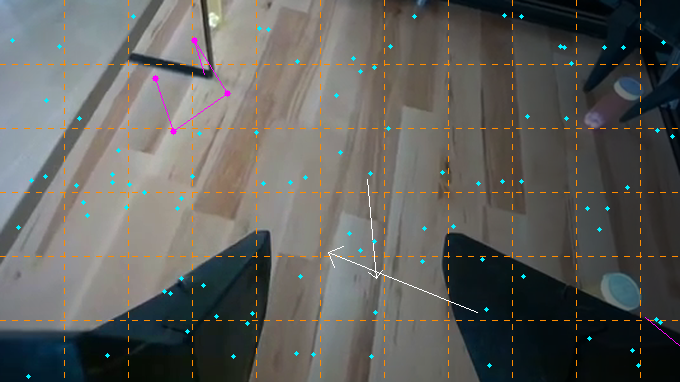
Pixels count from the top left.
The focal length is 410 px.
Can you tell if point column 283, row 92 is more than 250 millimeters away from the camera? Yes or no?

yes

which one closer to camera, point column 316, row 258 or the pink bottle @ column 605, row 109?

Comparing how far point column 316, row 258 and the pink bottle @ column 605, row 109 are from the camera, the nearer is point column 316, row 258.

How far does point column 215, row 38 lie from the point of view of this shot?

Measured from the camera, point column 215, row 38 is 456 millimeters away.

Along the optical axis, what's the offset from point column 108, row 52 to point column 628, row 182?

The difference in camera distance, point column 628, row 182 minus point column 108, row 52, is 211 millimeters.

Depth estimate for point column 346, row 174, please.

Relative to the camera, point column 346, row 174 sits at a depth of 395 millimeters.

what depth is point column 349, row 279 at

As far as I can tell, point column 349, row 279 is 346 millimeters from the camera.

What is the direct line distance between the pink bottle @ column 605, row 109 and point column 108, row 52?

In the real scene, the pink bottle @ column 605, row 109 and point column 108, row 52 are separated by 483 millimeters, point to point.

